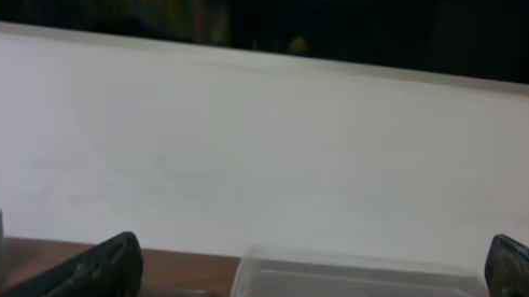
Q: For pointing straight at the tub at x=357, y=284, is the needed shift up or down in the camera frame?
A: down
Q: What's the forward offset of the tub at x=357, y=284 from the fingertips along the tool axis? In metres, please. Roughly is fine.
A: 0.29
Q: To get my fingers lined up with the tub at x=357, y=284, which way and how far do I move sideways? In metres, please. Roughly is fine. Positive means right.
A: 0.06
